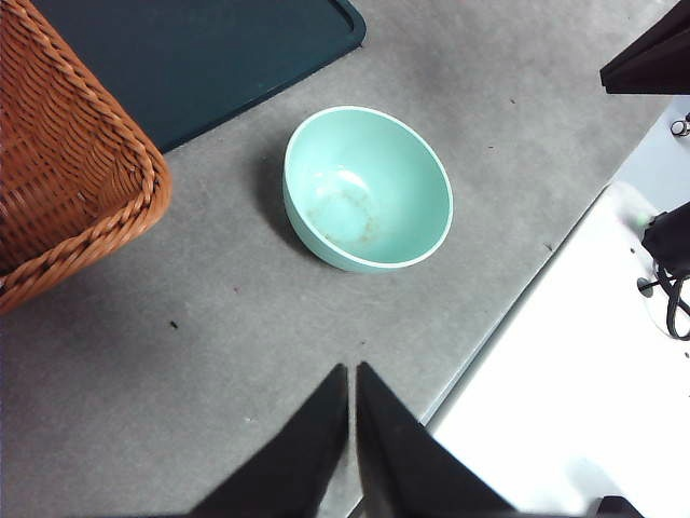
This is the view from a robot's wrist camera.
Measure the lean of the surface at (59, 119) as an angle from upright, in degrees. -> 24°.
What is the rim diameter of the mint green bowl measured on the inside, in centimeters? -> 11 cm.
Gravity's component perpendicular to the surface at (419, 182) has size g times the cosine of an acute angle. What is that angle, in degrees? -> 53°.
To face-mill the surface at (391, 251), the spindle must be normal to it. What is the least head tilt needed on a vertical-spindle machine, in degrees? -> 51°.
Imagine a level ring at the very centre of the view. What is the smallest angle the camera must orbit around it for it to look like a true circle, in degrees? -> 31°.
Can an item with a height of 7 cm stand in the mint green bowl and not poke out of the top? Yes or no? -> No.
